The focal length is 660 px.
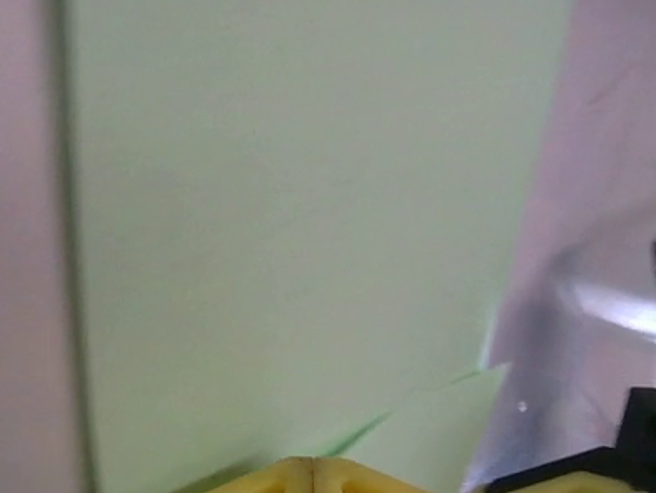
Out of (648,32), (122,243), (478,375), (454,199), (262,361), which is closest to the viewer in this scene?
(122,243)

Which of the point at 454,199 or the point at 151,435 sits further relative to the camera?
the point at 454,199

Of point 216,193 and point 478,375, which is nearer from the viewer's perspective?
point 216,193

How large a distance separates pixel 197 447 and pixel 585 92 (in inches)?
4.85

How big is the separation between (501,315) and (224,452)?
0.088 m

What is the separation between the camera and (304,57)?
8.0 cm

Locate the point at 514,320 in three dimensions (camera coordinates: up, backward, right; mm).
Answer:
(-18, -166, 47)

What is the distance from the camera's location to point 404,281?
11.6 cm

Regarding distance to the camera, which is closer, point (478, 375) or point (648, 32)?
point (478, 375)

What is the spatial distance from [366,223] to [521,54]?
5.1 cm

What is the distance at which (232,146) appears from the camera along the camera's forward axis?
2.96 inches

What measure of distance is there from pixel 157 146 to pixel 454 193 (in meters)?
0.067

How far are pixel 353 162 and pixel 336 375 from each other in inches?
1.40

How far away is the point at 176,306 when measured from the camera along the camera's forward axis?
7.6cm

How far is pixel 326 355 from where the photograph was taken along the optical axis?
0.103 m

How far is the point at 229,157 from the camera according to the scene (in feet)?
0.246

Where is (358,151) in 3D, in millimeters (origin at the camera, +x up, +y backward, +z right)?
(14, -94, 4)

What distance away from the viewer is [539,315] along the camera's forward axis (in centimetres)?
18.1

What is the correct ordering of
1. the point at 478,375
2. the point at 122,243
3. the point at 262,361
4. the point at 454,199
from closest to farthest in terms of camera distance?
the point at 122,243 < the point at 262,361 < the point at 454,199 < the point at 478,375

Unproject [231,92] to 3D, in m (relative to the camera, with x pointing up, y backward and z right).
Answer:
(0.017, -0.073, -0.011)

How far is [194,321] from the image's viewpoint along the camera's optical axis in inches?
3.09

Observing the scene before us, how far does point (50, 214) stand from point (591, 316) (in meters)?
0.203

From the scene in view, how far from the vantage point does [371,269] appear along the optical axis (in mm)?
106
